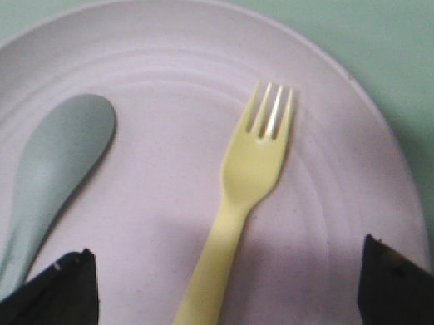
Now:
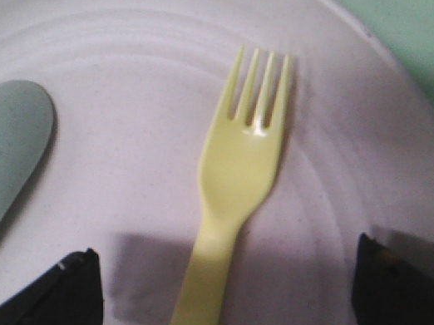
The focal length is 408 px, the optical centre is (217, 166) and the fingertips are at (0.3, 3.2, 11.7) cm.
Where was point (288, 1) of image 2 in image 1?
[293, 51]
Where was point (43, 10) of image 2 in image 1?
[115, 45]
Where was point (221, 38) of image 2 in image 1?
[245, 74]
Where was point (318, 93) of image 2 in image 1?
[313, 117]
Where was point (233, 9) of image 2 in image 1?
[255, 54]
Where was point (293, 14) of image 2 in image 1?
[297, 61]
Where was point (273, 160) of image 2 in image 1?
[278, 164]
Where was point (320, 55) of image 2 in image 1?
[317, 90]
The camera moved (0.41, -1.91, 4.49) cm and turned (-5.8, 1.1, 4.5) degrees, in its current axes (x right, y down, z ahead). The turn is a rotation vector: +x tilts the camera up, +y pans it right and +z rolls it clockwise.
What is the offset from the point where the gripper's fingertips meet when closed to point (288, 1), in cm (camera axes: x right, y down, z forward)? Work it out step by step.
In image 1: (293, 51)
Lens distortion: small, but there's too little parallax to triangulate reliably
Depth by eye ≈ 12.5 cm
Right of the camera = (x - centre x) × depth / focal length = (288 - 217) × 12.5 / 408 = 2.2 cm
Down from the camera = (y - centre y) × depth / focal length = (1 - 166) × 12.5 / 408 = -5.1 cm
From the fingertips = (right, down, depth) - fingertips = (2.2, -5.1, 12.5) - (0.3, 3.2, 11.7) = (1.9, -8.3, 0.8) cm
Would closing now pinch that exact spot? no
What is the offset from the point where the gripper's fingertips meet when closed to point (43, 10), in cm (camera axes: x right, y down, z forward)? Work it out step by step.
In image 1: (115, 45)
Lens distortion: small
With the camera's turn undone = (115, 45) rotated by (5.8, -1.1, -4.5) degrees = (92, 7)
Disparity in x = 92 - 43 = 49 px
Pixels from centre = 92 - 217 = -125 px
Depth = (focal length × move right - pixels from centre × move ahead) / disparity = (408 × 0.41 - (-125) × 4.49) / 49 = (167.28 - (-561.25)) / 49 = 728.53 / 49 = 14.9 cm
Right of the camera = (x - centre x) × depth / focal length = (43 - 217) × 14.9 / 408 = -6.4 cm
Down from the camera = (y - centre y) × depth / focal length = (10 - 166) × 14.9 / 408 = -5.7 cm
From the fingertips = (right, down, depth) - fingertips = (-6.4, -5.7, 14.9) - (0.3, 3.2, 11.7) = (-6.7, -8.9, 3.2) cm
Would closing now pinch that exact spot? no
